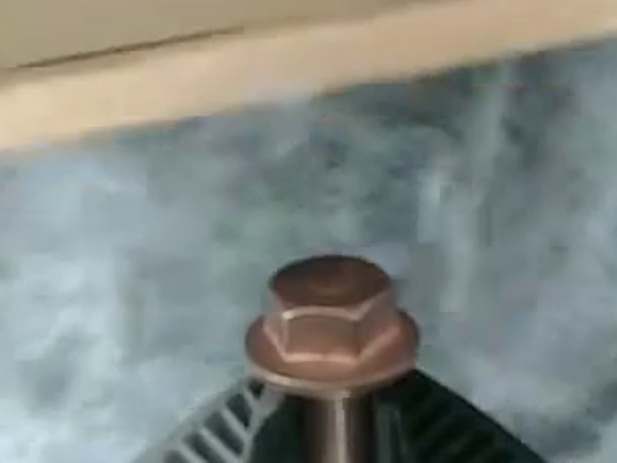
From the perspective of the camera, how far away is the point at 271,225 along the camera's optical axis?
5.17 inches

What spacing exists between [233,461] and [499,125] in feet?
0.188

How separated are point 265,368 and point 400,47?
4.4 cm

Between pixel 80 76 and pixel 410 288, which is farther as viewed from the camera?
pixel 410 288

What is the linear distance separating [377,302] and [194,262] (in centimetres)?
3.5

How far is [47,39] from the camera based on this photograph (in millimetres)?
129

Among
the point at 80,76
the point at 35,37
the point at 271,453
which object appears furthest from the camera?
the point at 35,37

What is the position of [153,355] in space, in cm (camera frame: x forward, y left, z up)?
(13.7, 2.3, -1.8)

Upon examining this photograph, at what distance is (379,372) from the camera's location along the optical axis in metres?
0.109

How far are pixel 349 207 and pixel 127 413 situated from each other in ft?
0.150

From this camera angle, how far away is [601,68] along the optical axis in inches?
4.78

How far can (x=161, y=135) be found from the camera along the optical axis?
5.12 inches

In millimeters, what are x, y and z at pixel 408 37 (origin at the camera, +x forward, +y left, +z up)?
(84, -9, 18)

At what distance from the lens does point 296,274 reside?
0.372 ft

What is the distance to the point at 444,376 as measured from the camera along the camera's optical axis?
0.434ft

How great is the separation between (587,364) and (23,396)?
0.083 meters

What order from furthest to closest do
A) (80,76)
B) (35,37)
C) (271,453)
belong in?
(35,37) → (271,453) → (80,76)

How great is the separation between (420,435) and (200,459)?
0.085ft

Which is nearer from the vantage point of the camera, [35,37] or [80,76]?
[80,76]

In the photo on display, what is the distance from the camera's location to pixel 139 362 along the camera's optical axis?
0.138 metres

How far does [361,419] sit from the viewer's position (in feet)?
0.380

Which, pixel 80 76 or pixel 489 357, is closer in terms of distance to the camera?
pixel 80 76

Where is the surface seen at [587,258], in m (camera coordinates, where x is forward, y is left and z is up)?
(0.126, -0.039, -0.004)
